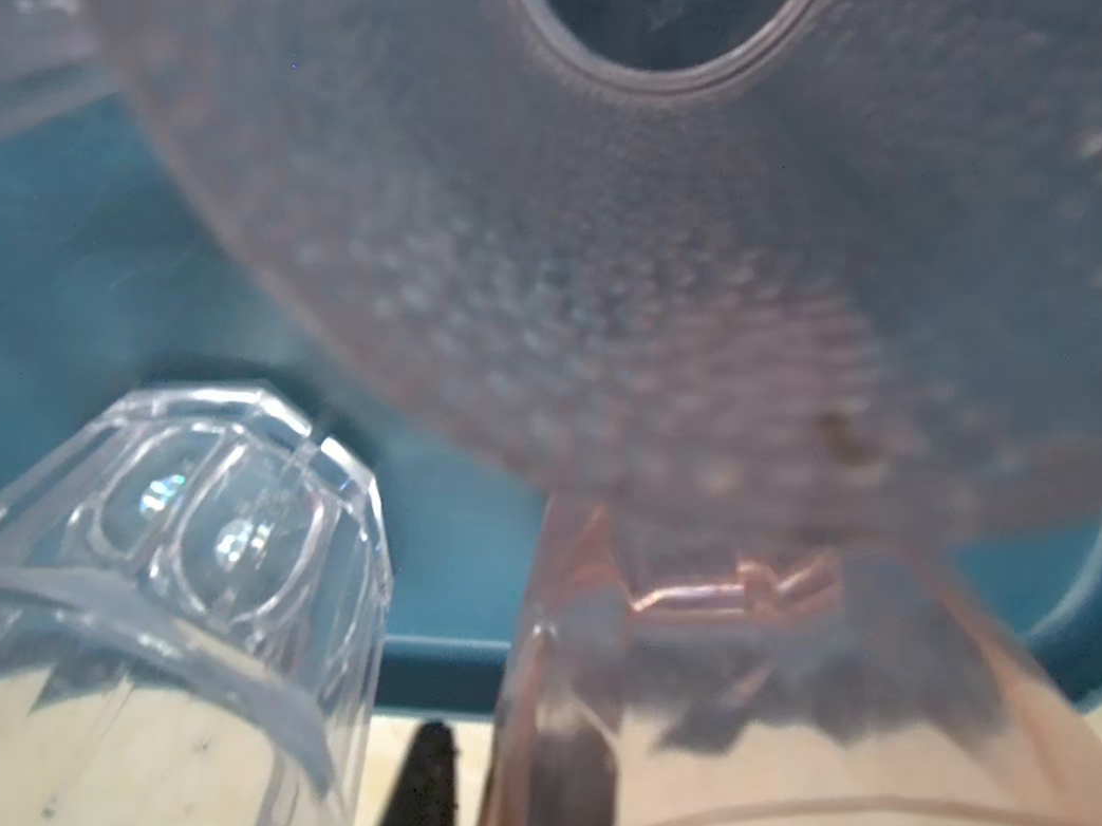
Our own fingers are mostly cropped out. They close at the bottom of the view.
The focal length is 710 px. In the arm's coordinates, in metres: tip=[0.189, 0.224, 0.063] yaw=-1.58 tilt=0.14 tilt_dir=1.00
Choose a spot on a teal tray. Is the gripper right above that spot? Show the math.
Teal tray: at (446, 608)
Going straight down, the gripper lands at: (513, 536)
Error right in the picture ≈ -0.015 m
Error up in the picture ≈ -0.019 m
Picture right, in the arm's axes = (cos(yaw), sin(yaw)) = (cos(-1.58), sin(-1.58)) = (-0.009, -1.000)
Picture up, in the arm's axes = (-sin(yaw), cos(yaw)) = (1.000, -0.009)
Move = error right × picture right + error up × picture up = -0.015 × (-0.009, -1.000) + (-0.019) × (1.000, -0.009) = (-0.019, 0.015) m
Target = tip + move = (0.189, 0.224) + (-0.019, 0.015) = (0.170, 0.239) m
Distance to move = √((-0.019)² + 0.015²) = 0.024 m
Lined up (within 0.02 m)? 0.024 ≥ 0.02, so no
